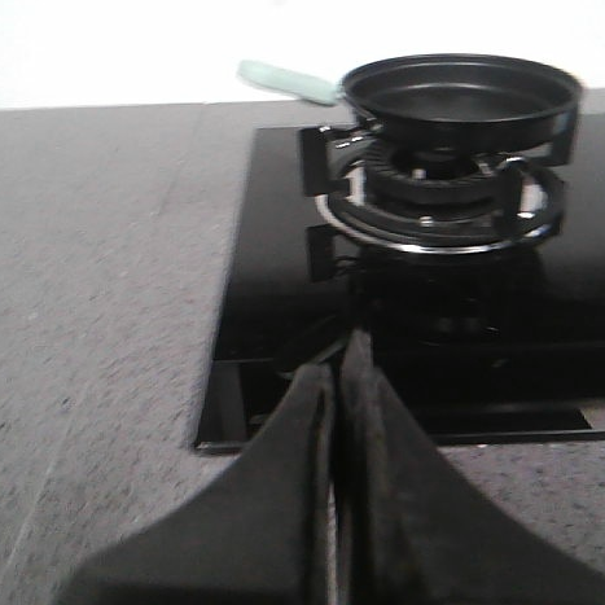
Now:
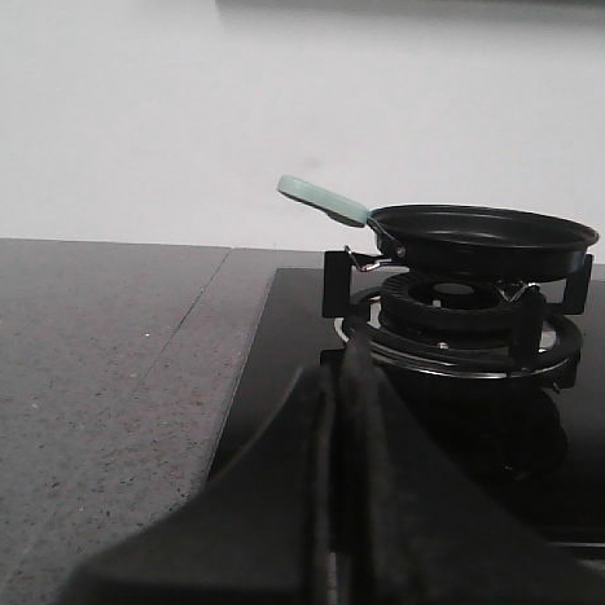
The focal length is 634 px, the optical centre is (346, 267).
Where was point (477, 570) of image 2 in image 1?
on the gripper
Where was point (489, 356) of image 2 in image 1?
[471, 229]
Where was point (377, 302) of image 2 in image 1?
[359, 167]
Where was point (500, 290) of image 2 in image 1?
[482, 162]
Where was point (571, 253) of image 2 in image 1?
[555, 117]
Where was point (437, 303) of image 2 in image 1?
[418, 173]
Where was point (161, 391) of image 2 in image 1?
[153, 290]
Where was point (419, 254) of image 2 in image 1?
[396, 131]
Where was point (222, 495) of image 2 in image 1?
on the gripper
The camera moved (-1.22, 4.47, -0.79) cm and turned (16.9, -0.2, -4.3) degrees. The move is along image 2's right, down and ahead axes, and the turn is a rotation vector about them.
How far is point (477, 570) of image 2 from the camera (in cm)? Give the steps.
Same point in image 1: it moves with the camera, so can't triangulate
Depth by eye ≈ 5.8 cm
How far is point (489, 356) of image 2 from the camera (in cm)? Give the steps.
Same point in image 1: (471, 229)
Lens distortion: small
With the camera's turn undone = (471, 229) rotated by (-16.9, 0.2, 4.3) degrees = (472, 429)
Parallax in y = 429 − 356 = 73 px
Pixels from centre = 429 − 267 = 162 px
Depth = (focal length × move down − pixels from centre × move ahead) / parallax = (634 × 4.47 − 162 × (-0.79)) / 73 = (2833.98 − (-127.98)) / 73 = 2961.96 / 73 = 40.6 cm
